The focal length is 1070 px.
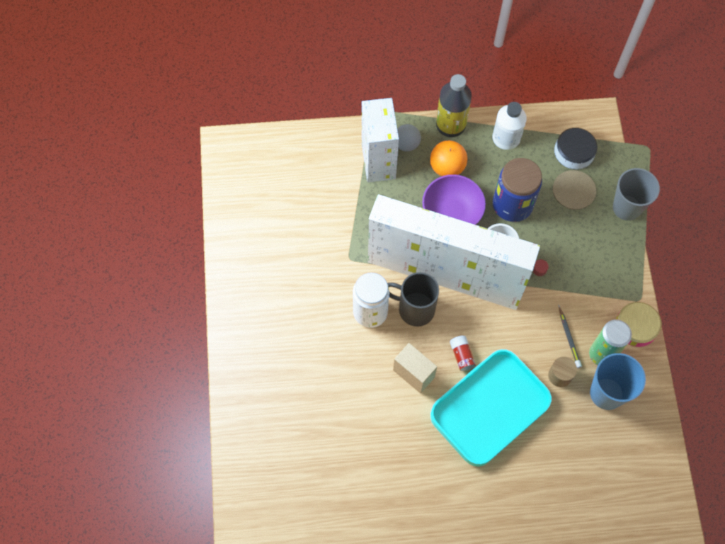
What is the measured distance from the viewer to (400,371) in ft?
6.688

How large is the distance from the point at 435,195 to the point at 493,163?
0.149 meters

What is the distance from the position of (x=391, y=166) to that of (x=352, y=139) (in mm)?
138

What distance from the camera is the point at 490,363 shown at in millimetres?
2076

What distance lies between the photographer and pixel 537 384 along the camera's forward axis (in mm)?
2057

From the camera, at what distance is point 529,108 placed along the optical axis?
2.292 metres

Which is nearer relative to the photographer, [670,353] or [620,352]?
[620,352]

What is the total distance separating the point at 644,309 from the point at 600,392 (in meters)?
0.227

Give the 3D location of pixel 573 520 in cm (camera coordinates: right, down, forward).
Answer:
(39.0, 45.8, 196.9)

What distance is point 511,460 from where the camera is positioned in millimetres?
2009

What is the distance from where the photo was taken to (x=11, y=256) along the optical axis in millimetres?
3040

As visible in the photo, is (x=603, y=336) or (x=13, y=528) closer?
(x=603, y=336)

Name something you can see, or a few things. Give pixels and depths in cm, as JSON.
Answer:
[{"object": "bottle", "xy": [509, 126], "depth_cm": 217.4}, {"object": "ball", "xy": [408, 137], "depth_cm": 220.3}]

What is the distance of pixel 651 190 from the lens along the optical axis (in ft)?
7.043

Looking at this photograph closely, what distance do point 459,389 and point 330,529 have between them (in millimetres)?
363

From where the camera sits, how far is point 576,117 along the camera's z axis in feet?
7.498

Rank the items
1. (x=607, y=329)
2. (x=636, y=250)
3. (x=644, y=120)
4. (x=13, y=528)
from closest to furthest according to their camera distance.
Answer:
(x=607, y=329)
(x=636, y=250)
(x=13, y=528)
(x=644, y=120)

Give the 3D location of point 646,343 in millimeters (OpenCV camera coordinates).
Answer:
(552, 138, 2071)
